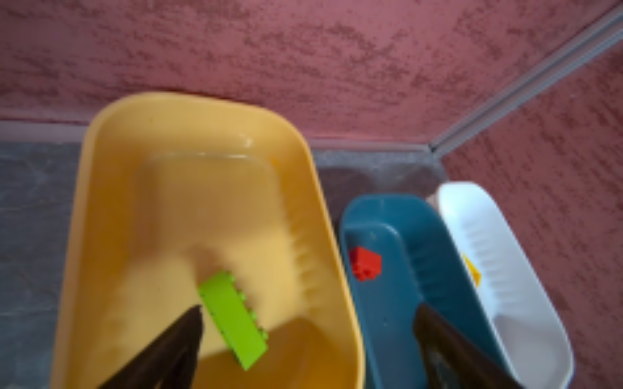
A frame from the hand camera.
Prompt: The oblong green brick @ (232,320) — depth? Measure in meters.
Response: 0.156 m.

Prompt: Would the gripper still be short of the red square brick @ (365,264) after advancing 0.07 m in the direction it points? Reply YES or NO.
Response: YES.

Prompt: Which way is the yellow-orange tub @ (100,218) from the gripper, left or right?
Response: Left.

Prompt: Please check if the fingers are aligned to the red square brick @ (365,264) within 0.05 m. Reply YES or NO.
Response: NO.

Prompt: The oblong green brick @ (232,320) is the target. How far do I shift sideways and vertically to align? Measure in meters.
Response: Left: 0.053 m, then down: 0.058 m.

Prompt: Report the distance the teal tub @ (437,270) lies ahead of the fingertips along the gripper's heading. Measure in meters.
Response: 0.139 m.

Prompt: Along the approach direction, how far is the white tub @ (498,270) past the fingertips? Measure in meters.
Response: 0.198 m.

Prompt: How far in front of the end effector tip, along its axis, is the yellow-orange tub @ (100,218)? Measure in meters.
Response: 0.058 m.

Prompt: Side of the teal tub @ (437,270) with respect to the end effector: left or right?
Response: Right.

